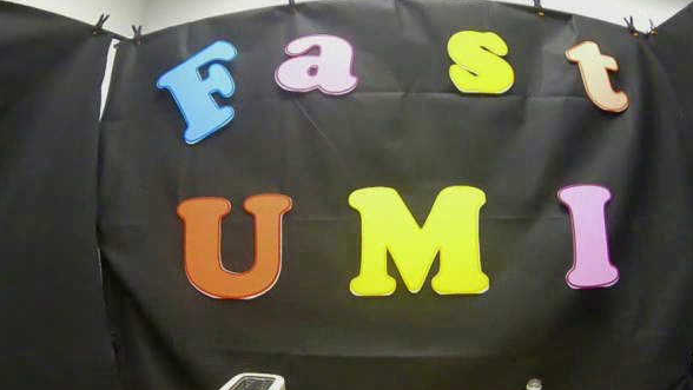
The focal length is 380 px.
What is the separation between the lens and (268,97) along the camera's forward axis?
3.316 feet

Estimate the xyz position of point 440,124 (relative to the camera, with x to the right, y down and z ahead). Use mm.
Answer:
(238, -211, 934)

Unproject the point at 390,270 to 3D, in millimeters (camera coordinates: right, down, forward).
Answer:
(105, 198, 863)

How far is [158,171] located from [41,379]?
2.425ft

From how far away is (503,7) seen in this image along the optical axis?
38.29 inches

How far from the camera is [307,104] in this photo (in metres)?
0.993

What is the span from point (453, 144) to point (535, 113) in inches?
10.20

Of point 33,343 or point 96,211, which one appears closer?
point 33,343

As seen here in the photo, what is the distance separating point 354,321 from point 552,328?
0.496 metres

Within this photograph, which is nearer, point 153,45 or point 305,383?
point 305,383

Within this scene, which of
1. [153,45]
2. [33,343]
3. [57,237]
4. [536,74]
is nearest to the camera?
[33,343]

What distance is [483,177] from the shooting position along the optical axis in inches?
35.17

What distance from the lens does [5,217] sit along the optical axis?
0.672 metres

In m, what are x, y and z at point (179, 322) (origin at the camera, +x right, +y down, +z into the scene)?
(-0.436, 0.363, 0.858)

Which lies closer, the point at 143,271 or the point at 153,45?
the point at 143,271

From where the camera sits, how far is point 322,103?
0.986 meters

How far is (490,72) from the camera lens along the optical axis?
946 millimetres

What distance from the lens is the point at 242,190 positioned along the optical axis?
94.9cm

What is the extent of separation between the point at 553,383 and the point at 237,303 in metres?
0.845

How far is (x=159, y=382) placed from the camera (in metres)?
0.820

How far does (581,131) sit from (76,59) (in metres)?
1.541

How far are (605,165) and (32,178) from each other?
1.524 m

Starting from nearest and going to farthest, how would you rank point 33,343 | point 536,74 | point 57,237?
point 33,343, point 57,237, point 536,74
